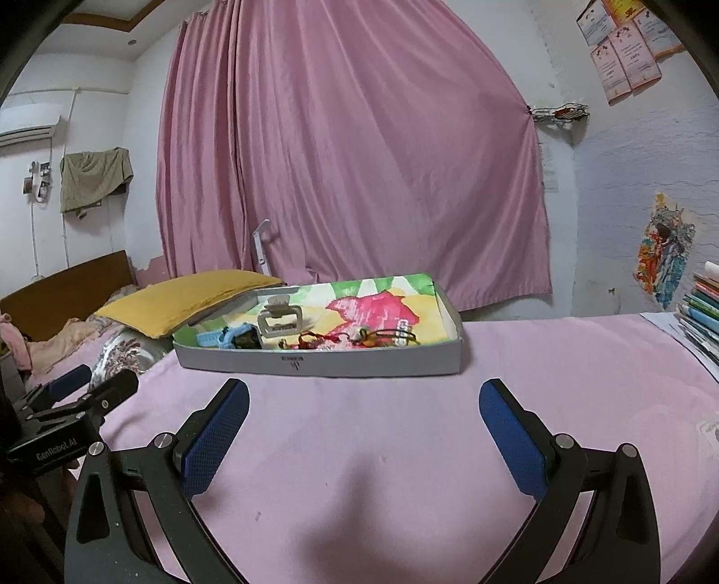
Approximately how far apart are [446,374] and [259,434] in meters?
0.177

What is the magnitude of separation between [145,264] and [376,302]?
2.458 metres

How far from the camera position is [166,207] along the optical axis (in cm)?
153.4

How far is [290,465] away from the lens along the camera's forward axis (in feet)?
0.536

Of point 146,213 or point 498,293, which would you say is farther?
point 146,213

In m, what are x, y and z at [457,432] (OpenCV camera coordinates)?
(0.071, 0.096, 0.181)

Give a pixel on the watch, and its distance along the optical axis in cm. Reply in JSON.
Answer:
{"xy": [229, 338], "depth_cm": 27.8}

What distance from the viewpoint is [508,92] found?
91.7cm

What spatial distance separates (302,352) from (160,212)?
205.5cm

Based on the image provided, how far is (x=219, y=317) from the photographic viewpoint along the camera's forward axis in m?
0.405

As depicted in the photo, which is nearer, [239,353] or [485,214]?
[239,353]

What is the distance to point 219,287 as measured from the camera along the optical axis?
0.755 metres

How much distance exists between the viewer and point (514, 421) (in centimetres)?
7.7

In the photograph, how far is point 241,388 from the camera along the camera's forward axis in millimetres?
103

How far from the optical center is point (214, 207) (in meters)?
1.451

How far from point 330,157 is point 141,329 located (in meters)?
1.150

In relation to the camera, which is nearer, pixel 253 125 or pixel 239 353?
pixel 239 353

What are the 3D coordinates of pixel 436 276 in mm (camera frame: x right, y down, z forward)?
(369, -133, 1336)
